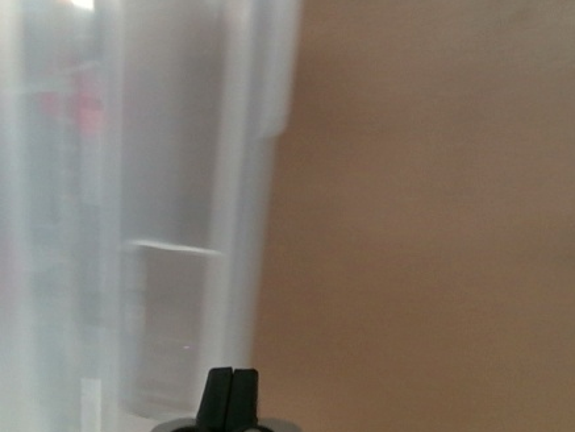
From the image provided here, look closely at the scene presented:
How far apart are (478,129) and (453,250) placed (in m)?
0.09

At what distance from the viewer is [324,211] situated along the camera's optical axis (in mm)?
364

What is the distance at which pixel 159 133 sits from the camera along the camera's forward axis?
1.156ft

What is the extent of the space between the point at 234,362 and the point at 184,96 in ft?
0.70

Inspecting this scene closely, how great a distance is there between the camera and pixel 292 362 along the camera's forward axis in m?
0.41

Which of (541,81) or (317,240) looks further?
(317,240)

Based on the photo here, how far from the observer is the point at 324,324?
395 millimetres

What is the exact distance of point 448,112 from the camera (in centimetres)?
33.1

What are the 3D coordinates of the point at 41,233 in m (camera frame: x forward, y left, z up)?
(0.359, 0.178, -0.013)

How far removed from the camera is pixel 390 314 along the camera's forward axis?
0.39 metres

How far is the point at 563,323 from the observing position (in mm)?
373

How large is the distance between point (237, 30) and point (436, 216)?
183 millimetres

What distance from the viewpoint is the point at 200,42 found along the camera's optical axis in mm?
331

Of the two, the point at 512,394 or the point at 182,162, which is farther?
the point at 512,394

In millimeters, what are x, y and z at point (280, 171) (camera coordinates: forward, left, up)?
(357, 5, 31)

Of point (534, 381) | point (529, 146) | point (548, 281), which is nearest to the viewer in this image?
point (529, 146)

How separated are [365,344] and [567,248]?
6.24 inches

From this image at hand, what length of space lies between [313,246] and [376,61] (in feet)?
0.45

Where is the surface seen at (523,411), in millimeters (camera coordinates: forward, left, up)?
(402, -182, -152)

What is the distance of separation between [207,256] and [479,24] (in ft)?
0.78

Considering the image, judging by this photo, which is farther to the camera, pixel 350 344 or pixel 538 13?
pixel 350 344

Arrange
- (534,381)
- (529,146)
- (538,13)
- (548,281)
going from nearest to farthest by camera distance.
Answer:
(538,13) < (529,146) < (548,281) < (534,381)

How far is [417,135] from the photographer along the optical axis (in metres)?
0.34
